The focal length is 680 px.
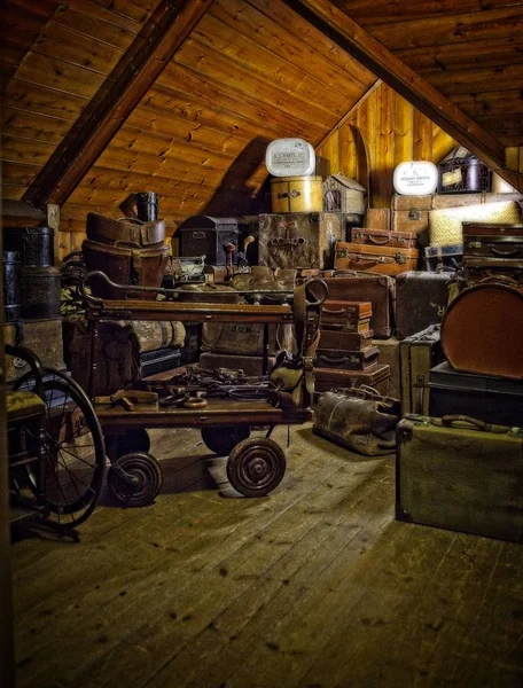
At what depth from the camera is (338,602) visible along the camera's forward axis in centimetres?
250

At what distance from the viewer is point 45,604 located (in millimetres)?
2480

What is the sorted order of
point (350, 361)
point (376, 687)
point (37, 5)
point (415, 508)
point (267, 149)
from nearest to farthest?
point (376, 687) < point (415, 508) < point (37, 5) < point (350, 361) < point (267, 149)

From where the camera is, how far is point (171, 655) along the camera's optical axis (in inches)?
86.0

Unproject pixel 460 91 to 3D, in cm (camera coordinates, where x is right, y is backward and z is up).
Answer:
(130, -440, 165)

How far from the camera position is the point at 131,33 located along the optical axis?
4.77 m

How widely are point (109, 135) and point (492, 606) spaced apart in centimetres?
422

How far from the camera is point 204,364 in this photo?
5.38 meters

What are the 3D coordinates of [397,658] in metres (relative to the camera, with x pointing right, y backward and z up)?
(0.43, -2.16, -1.00)

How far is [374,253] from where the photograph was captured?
243 inches

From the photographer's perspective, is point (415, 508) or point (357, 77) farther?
point (357, 77)

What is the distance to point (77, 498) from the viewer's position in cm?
354

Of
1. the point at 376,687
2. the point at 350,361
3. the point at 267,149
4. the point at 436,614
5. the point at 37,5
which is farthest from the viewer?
the point at 267,149

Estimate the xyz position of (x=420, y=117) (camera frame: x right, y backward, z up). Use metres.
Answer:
(1.73, -7.37, 2.47)

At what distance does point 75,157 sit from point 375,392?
284 cm

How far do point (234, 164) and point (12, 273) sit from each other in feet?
11.0

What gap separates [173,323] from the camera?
5141 mm

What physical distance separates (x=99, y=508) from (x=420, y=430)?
162cm

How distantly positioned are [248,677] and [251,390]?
200 cm

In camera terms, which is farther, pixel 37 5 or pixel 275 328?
pixel 275 328

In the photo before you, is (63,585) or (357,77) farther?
(357,77)

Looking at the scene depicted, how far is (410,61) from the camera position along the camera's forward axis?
434cm

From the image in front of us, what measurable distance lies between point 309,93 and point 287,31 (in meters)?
1.07
